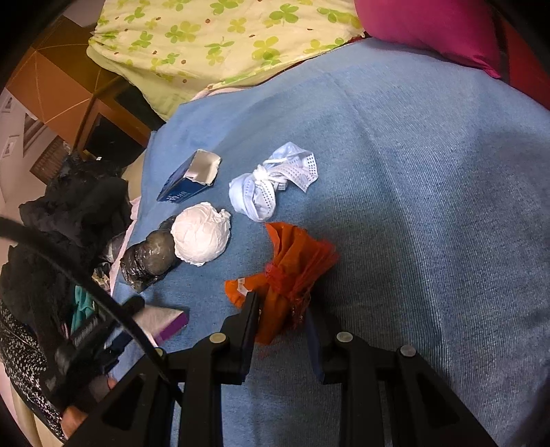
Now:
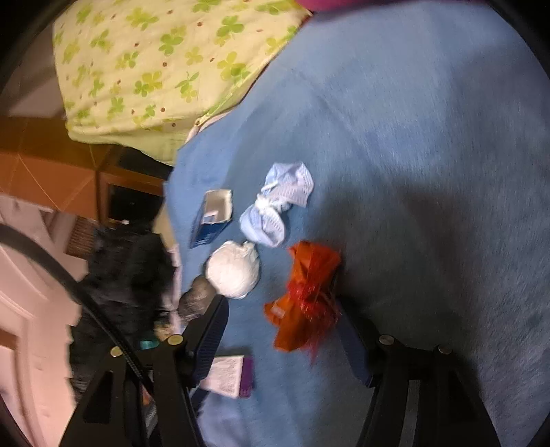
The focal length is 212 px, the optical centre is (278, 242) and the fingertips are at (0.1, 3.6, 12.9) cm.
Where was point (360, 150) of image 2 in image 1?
[378, 160]
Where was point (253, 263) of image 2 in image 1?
[225, 232]
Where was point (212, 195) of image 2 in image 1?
[201, 155]
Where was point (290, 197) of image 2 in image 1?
[294, 177]
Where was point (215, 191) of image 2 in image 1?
[206, 152]
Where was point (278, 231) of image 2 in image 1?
[267, 207]
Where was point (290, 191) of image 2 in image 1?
[296, 172]
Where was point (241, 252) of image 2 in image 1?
[216, 217]
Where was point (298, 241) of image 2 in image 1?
[285, 223]
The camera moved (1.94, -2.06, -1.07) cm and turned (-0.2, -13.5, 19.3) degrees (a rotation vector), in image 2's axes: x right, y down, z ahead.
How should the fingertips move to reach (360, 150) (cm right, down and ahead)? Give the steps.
In image 1: (378, 160)
Lens distortion: large, but it has little effect on this depth
Without the rotation = (378, 160) rotated by (0.2, 13.5, -19.3) degrees = (407, 106)
Disparity in x = 407 - 360 = 47 px
Pixels from centre = 407 - 278 = 129 px
Depth = (focal length * move right - pixels from centre * move ahead) / disparity = (212 * 1.94 - 129 * (-1.07)) / 47 = (411.28 - (-138.03)) / 47 = 549.31 / 47 = 11.7 cm
Right of the camera ≈ 5.2 cm
Down from the camera ≈ -5.8 cm
Offset = (right, down, depth) - fingertips = (5.2, -5.8, 11.7) - (0.1, 3.6, 12.9) = (5.1, -9.4, -1.2) cm
If I closed now, would that point be between the fingertips? no
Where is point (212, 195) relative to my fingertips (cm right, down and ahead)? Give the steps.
In image 1: (201, 155)
Lens distortion: too large to triangulate
Estimated depth ≈ 27.8 cm
Right of the camera ≈ -9.1 cm
Down from the camera ≈ -6.5 cm
Offset = (right, down, depth) - fingertips = (-9.1, -6.5, 27.8) - (0.1, 3.6, 12.9) = (-9.2, -10.1, 14.9) cm
If I closed now, would that point be between the fingertips? no
